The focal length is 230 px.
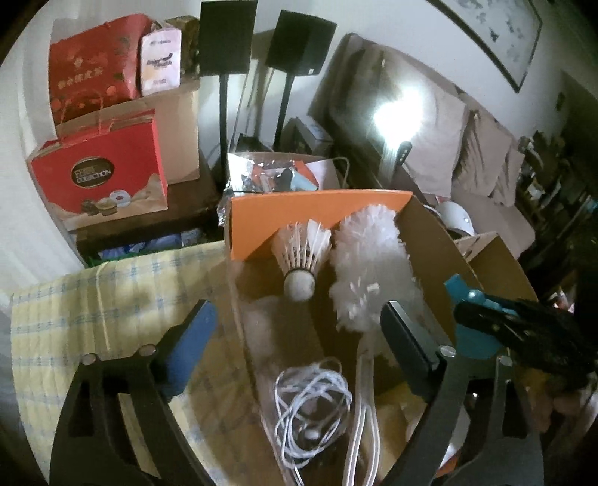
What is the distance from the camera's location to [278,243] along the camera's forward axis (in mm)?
234

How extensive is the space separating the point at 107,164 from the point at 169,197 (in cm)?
20.5

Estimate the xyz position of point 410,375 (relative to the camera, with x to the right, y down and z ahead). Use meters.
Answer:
(0.043, 0.051, 0.070)

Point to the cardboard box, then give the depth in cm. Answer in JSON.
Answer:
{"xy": [430, 238], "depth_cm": 26.3}

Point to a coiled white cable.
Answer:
(310, 404)

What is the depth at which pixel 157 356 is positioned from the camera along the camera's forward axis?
6.3cm

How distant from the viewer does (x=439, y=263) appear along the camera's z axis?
0.254 metres

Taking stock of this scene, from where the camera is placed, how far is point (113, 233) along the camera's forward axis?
1.390ft

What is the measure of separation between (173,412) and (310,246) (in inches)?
8.22

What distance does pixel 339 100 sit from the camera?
788 mm

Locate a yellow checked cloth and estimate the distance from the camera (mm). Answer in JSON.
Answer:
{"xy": [112, 299], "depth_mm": 190}

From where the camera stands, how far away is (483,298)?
13.1cm

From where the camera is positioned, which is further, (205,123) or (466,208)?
(466,208)

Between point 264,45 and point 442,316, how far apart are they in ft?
3.089

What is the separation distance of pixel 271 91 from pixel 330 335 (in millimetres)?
883

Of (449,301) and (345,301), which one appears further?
(449,301)

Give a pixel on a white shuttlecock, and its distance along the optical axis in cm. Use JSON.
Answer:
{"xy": [301, 257], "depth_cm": 20.5}

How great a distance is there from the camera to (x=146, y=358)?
0.061 meters

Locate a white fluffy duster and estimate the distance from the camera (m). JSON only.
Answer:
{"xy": [368, 269], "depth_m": 0.178}

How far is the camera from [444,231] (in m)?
0.243

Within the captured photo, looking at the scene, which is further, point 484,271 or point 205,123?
point 205,123

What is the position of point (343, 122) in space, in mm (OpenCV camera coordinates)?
(158, -411, 711)
